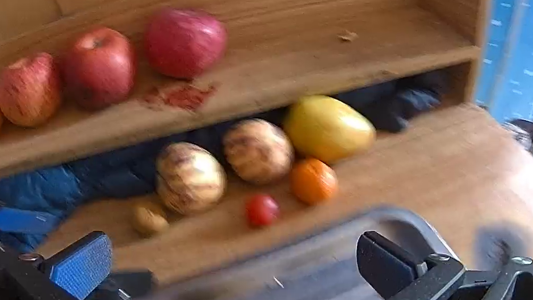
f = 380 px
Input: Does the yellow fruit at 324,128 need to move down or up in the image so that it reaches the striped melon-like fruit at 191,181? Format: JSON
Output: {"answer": "down"}
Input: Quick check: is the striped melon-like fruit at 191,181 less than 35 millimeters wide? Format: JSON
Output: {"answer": false}
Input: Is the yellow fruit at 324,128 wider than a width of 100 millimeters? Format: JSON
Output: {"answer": false}
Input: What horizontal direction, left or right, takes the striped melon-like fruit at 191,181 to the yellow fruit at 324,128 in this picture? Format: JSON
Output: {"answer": "right"}
